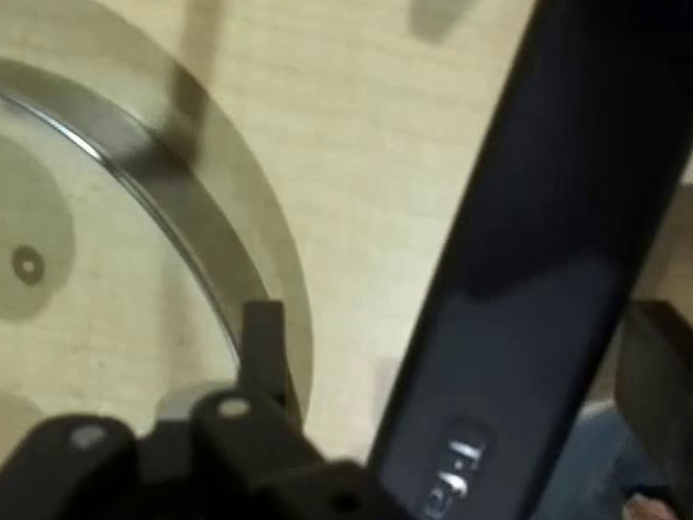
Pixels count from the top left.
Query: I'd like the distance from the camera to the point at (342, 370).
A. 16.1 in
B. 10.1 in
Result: B
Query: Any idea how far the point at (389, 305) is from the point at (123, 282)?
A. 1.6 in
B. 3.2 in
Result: B
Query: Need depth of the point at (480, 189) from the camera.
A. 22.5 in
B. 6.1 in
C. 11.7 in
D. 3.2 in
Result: B
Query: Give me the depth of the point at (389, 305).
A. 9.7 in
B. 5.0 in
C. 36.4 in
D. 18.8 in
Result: A
